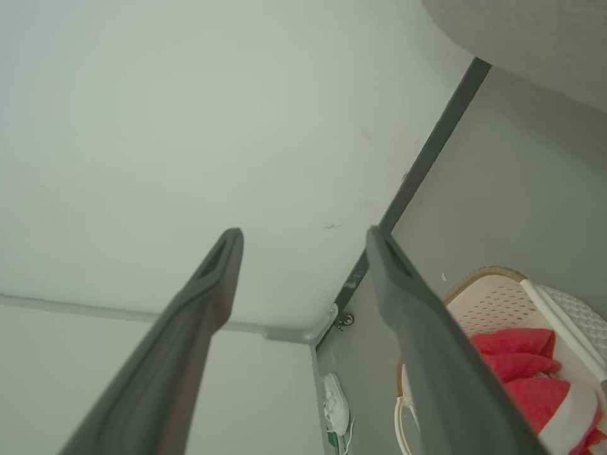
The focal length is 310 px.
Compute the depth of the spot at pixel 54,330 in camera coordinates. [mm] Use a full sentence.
The distance between the lens and the spot at pixel 54,330 is 792 millimeters.
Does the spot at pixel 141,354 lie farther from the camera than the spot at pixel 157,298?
nope
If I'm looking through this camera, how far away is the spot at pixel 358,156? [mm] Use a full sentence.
In this image, the depth of the spot at pixel 358,156 is roughly 716 millimeters.
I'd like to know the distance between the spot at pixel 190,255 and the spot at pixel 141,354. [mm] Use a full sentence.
Taking depth into account, the spot at pixel 190,255 and the spot at pixel 141,354 are 811 millimeters apart.
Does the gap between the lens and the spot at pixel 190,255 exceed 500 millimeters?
yep
